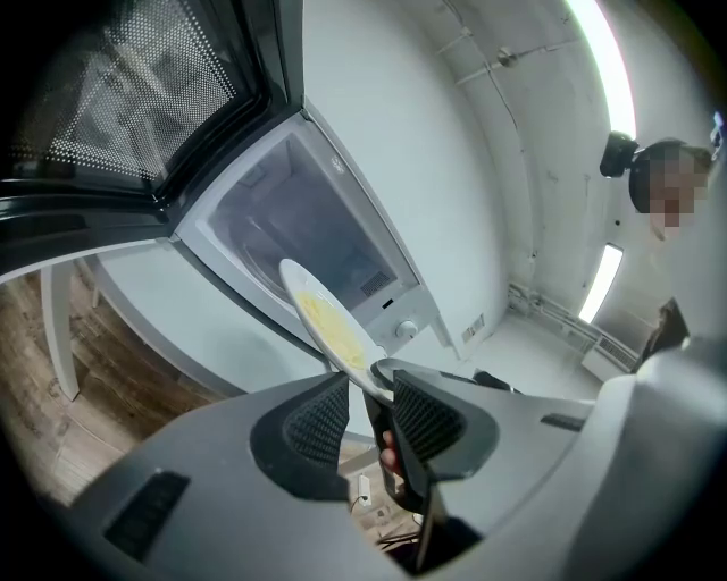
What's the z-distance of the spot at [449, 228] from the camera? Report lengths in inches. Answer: 65.7 in.
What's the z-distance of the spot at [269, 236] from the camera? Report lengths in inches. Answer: 15.7 in.
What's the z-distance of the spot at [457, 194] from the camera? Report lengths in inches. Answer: 60.0 in.
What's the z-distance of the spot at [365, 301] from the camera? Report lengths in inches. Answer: 12.5 in.
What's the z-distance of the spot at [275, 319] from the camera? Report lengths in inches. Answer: 10.4 in.
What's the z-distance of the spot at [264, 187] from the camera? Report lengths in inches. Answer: 13.6 in.
